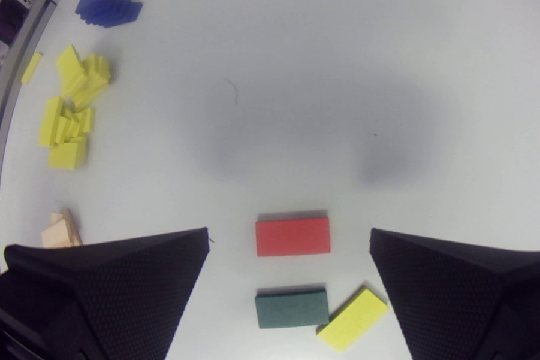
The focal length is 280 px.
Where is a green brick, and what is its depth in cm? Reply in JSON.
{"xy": [292, 308], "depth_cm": 14.3}
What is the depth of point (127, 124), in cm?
17.8
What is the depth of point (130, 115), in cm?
17.9
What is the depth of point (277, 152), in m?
0.165
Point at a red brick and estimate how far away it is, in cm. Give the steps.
Position in the image: (292, 235)
Edge pixels: (256, 239), (329, 235)
Size in the image = √((329 - 256)² + (239 - 235)²) = 73 px
Physical size ≈ 4.1 cm
Depth = focal length × physical size / size in the image = 280 × 4.1 / 73 = 15.7 cm
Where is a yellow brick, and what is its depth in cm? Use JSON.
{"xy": [351, 319], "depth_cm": 13.9}
